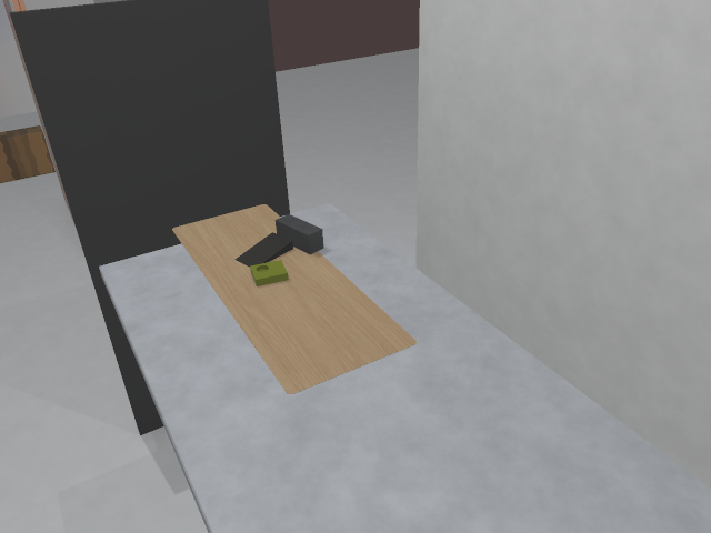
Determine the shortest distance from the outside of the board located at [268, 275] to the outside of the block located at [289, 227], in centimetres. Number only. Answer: 6.7
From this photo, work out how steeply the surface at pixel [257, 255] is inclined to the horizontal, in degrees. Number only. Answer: 10
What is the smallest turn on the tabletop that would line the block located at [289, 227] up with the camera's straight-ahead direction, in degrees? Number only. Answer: 44
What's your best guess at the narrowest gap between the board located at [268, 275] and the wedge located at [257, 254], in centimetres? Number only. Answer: 1.0
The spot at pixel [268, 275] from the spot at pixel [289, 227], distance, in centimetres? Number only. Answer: 14.9
